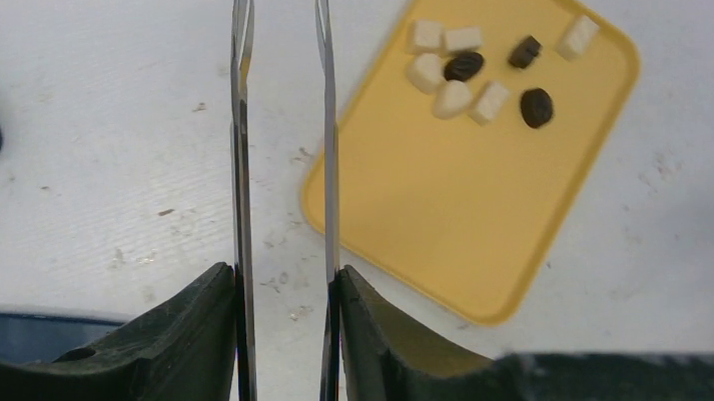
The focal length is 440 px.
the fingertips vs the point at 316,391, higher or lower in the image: Higher.
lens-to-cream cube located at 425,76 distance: 0.373 meters.
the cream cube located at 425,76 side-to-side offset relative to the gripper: Right 0.110 meters.
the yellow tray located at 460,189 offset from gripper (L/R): Right 0.147 meters.
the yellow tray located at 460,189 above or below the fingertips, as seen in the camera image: Above.
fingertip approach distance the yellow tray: 0.189 meters.
